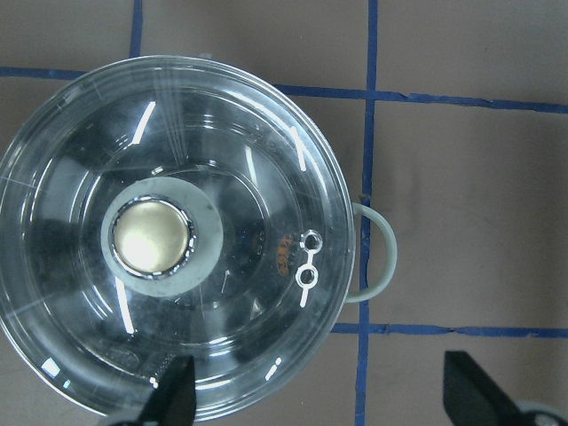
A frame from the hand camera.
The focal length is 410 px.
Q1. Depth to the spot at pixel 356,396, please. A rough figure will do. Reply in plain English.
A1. 0.41 meters, roughly.

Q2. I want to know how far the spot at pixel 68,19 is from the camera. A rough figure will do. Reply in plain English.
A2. Looks like 0.41 meters.

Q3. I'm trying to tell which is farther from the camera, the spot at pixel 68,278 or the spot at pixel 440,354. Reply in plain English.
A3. Farther: the spot at pixel 440,354

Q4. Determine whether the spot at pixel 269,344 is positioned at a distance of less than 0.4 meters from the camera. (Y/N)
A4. Y

